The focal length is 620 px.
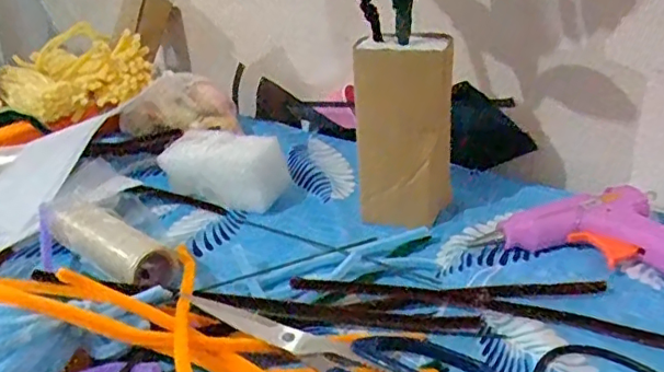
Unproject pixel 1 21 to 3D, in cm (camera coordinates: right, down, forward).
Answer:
(-67.1, -33.5, 125.0)

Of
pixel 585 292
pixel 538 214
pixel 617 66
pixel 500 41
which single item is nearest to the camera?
pixel 585 292

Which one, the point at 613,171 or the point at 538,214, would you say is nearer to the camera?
the point at 538,214

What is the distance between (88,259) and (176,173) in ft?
0.389

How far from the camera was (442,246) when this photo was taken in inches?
16.91

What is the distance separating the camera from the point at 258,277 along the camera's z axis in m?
0.403

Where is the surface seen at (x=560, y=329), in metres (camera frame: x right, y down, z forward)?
(0.127, 0.080, 0.341)

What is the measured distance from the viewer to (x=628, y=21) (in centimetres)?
43.6

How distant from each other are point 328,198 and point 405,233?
0.289 feet

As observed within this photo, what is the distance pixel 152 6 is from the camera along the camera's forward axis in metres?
0.843

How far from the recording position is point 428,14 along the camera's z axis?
1.811 ft

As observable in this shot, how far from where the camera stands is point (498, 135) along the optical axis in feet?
1.747

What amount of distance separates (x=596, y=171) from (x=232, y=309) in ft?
1.042

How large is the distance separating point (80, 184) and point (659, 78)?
1.542ft

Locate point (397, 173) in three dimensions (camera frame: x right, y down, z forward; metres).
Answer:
(0.048, -0.009, 0.450)

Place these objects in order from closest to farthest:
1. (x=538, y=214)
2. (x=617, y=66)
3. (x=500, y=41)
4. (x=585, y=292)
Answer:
(x=585, y=292) < (x=538, y=214) < (x=617, y=66) < (x=500, y=41)

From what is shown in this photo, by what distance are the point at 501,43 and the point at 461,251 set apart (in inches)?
7.70

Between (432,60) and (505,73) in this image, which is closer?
(432,60)

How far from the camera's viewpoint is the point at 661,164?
0.458 m

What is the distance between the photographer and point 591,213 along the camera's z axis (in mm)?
406

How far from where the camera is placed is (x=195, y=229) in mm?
490

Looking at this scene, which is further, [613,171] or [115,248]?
[613,171]

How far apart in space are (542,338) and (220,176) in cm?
28.3
